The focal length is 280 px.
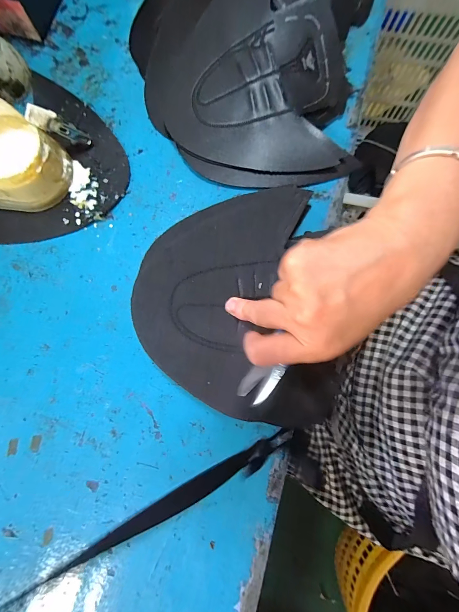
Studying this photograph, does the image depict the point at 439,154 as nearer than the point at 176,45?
Yes

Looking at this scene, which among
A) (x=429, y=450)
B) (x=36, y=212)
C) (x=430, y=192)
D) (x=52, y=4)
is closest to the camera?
(x=430, y=192)

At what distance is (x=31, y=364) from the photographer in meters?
0.275

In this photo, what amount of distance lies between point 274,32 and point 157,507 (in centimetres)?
40.7

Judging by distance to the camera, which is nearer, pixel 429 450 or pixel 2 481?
pixel 429 450

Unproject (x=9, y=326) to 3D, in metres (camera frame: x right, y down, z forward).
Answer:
(-0.217, 0.021, 0.281)

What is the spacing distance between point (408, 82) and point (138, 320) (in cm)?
82.3

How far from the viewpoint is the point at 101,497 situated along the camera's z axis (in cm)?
25.3

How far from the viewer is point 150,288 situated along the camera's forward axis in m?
0.253

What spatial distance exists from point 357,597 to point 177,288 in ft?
2.921

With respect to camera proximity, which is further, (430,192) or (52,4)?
(52,4)

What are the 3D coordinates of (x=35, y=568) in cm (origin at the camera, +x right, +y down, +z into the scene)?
(-16.8, 22.7, 24.6)

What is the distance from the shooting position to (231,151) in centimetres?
29.9

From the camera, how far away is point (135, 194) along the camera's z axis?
30.4 centimetres

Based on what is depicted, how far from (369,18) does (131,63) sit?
291 mm

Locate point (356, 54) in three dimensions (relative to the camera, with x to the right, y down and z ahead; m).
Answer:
(0.149, -0.296, 0.335)

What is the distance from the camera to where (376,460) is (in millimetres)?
289

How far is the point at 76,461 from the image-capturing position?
259 mm

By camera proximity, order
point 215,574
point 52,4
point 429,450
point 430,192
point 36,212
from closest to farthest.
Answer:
1. point 430,192
2. point 429,450
3. point 215,574
4. point 36,212
5. point 52,4

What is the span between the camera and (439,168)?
0.564 feet

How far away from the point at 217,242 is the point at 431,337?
0.210 metres

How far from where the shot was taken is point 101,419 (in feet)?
0.869
